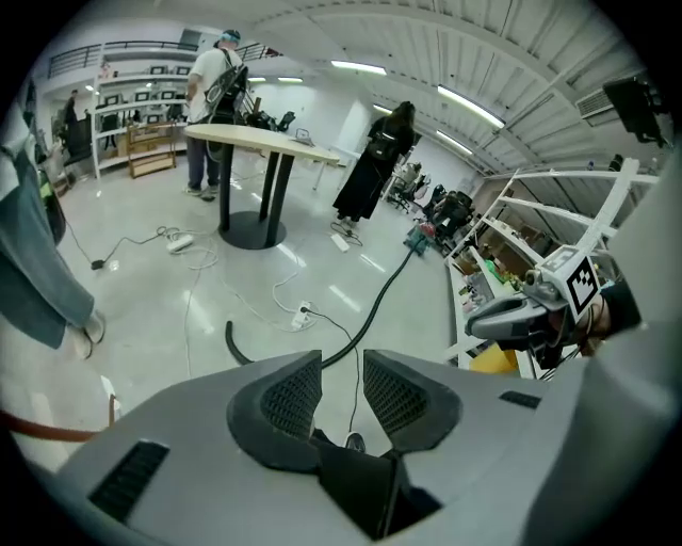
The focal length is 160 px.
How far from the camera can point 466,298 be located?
150.2cm

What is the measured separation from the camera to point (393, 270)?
1.70m

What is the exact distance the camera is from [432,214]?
2.98 meters

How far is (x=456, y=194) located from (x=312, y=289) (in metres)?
2.98

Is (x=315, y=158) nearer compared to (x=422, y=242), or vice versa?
(x=315, y=158)

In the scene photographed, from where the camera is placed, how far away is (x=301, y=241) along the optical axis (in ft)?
4.59

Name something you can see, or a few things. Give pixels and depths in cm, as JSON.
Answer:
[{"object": "hose", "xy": [374, 308], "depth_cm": 117.2}]

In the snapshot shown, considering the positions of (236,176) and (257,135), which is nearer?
(257,135)

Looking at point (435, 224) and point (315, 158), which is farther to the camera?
point (435, 224)

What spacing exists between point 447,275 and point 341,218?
1891 mm

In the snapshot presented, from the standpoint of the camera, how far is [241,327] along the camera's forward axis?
0.72 m

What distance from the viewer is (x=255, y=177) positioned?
202.8 centimetres

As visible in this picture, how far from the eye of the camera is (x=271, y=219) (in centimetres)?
107.9

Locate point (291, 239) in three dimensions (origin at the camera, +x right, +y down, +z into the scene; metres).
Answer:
(-0.449, -0.284, 1.364)

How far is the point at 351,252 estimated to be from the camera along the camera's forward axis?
5.254ft

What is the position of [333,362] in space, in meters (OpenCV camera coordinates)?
(-0.050, 0.479, 0.782)

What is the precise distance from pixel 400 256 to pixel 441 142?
5.90 meters

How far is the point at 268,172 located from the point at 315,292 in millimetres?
1062
